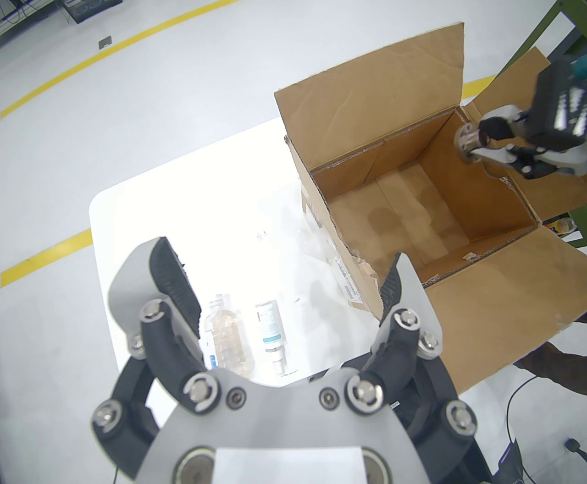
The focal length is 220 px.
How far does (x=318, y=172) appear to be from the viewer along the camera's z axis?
361 mm

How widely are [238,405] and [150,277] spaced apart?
0.06m

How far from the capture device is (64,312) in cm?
113.9

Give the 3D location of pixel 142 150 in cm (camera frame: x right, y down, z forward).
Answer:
(-79.9, -52.8, 118.9)

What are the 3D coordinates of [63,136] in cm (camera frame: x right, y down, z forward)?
(-135.6, -65.8, 122.6)

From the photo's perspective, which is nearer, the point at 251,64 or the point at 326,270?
the point at 326,270

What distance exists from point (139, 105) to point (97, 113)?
0.913 feet

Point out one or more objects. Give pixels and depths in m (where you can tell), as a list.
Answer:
- clear bottle (229,334)
- white bottle (271,328): 0.432 m

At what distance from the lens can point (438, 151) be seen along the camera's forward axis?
17.17 inches

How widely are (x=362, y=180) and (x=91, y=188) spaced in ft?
4.73

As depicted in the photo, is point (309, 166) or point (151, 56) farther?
point (151, 56)

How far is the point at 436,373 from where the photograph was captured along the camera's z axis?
0.250 feet

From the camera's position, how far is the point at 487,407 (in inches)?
22.50

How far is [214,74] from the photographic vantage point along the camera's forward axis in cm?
126.4

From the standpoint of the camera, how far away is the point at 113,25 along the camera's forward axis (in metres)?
1.37

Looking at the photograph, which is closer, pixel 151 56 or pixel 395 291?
pixel 395 291

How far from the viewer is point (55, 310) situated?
3.749ft

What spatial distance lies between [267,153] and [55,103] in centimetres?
176.4
